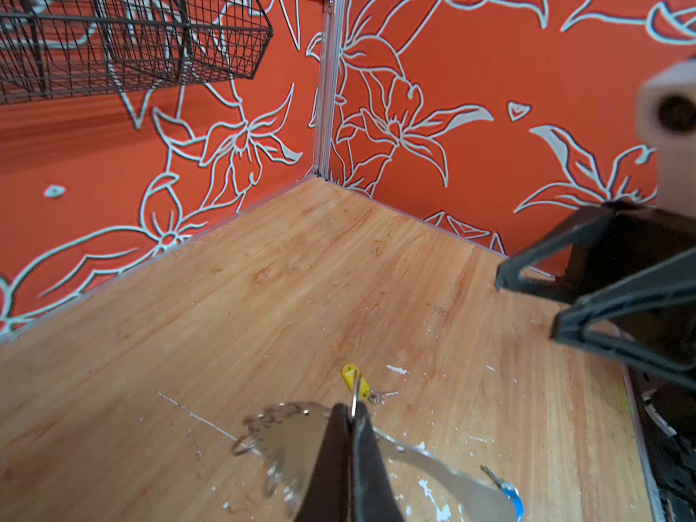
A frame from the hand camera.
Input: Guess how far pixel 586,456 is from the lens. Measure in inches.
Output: Approximately 14 in.
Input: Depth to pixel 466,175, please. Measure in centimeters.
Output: Approximately 68 cm.
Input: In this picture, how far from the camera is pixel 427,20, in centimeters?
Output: Approximately 58 cm.
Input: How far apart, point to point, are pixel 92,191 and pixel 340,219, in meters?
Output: Approximately 0.43 m.
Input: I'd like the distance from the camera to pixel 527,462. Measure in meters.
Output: Approximately 0.34 m.
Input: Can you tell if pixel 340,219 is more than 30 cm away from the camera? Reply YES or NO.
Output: YES.
